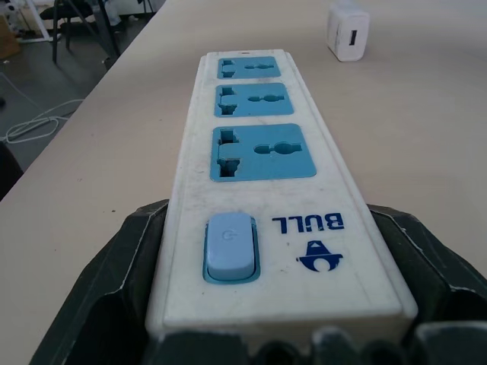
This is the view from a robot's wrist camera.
Input: How far does the blue switch extend at its longest?
Output: 0.016 m
Input: How wide should I open the fingers to get around the blue switch?
Output: 0.011 m
